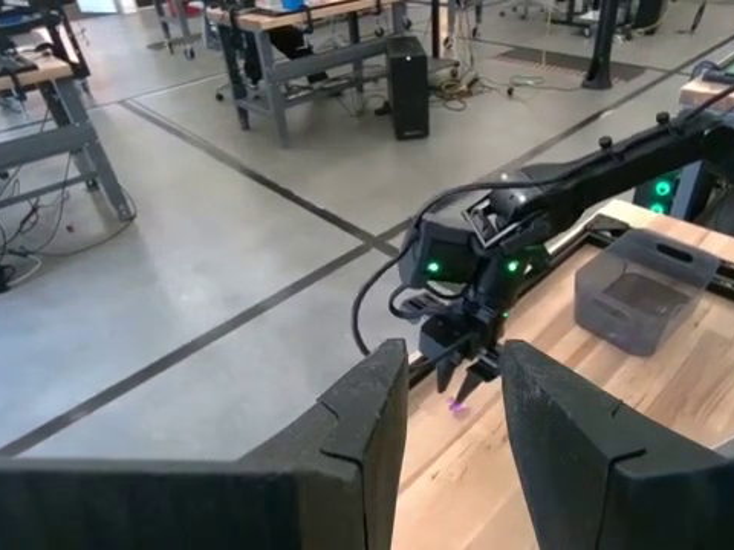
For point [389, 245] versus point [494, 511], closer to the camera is point [494, 511].
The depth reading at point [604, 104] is 3.81 m.
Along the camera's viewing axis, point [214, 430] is 1.71 m out.
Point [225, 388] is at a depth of 1.86 m.
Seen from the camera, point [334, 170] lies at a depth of 3.30 m.
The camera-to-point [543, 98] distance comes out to 4.02 m.
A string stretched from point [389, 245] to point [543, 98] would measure 2.43 m.
